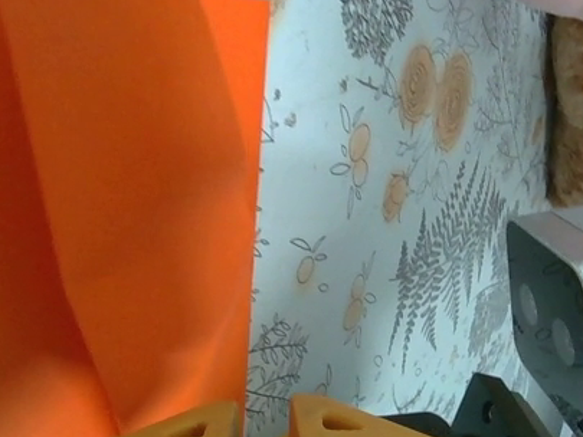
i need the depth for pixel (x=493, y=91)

278 mm

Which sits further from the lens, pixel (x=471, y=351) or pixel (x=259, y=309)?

pixel (x=471, y=351)

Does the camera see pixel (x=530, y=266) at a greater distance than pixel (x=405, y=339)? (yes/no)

no

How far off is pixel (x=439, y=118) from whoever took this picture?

226 mm

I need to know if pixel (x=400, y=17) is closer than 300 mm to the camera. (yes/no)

yes

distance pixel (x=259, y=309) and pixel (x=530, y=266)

66 mm

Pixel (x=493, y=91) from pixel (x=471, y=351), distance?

172 mm

